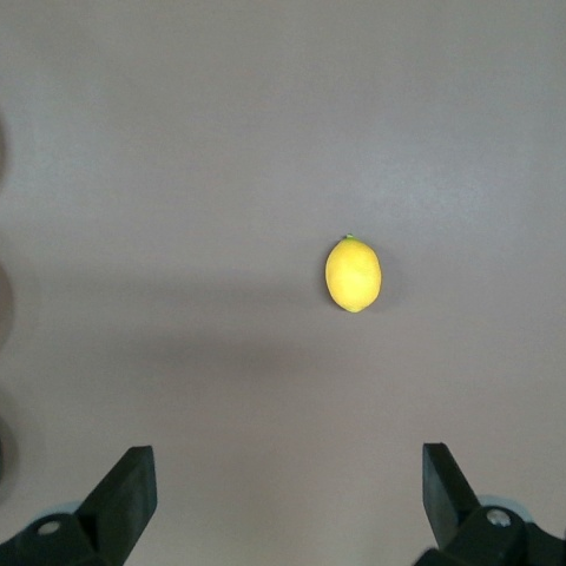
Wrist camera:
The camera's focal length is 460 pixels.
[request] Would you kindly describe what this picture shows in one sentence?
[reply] A yellow lemon with a small green tip lies on a plain grey surface, with two black gripper fingers visible at the bottom edge.
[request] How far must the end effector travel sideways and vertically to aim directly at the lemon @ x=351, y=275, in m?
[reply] Roughly 0.050 m to the right and 0.029 m up.
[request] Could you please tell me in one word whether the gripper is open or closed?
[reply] Open
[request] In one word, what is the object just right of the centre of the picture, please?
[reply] Lemon
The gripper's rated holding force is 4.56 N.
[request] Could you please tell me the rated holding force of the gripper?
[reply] 4.56 N
